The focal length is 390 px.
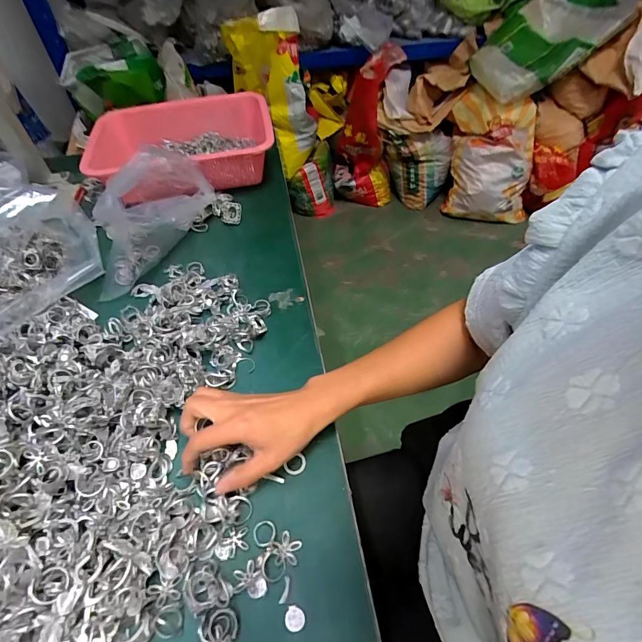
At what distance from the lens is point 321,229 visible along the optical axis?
183.3 centimetres

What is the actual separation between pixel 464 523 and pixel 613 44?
1.827 meters

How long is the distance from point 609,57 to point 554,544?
185.1cm

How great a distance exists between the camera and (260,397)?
368 mm

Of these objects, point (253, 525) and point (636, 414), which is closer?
point (636, 414)

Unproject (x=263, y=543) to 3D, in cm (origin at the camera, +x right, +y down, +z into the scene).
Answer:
(-5.0, 19.1, 33.8)

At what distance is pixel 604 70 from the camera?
1.427 m

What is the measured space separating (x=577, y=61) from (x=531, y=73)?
183mm

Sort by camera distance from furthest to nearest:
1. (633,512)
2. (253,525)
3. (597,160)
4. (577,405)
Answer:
1. (253,525)
2. (597,160)
3. (577,405)
4. (633,512)

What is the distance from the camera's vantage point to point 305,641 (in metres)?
0.300

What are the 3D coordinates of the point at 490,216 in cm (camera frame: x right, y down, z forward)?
(75.9, -47.3, 176.2)

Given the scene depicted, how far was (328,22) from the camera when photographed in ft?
5.310

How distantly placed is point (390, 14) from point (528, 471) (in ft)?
6.572

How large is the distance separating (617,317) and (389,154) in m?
1.791

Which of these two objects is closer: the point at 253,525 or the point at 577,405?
the point at 577,405

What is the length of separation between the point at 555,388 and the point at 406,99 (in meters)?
1.929

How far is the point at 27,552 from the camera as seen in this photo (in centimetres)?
29.1

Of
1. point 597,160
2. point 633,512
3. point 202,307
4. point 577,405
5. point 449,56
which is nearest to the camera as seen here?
point 633,512

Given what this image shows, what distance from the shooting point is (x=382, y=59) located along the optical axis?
157.9 centimetres

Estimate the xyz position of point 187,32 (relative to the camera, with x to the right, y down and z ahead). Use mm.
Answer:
(-540, -1165, 1546)

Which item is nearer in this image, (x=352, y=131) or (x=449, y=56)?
(x=352, y=131)

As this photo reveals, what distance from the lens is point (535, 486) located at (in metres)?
0.208

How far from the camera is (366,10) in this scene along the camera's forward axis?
151.7 cm
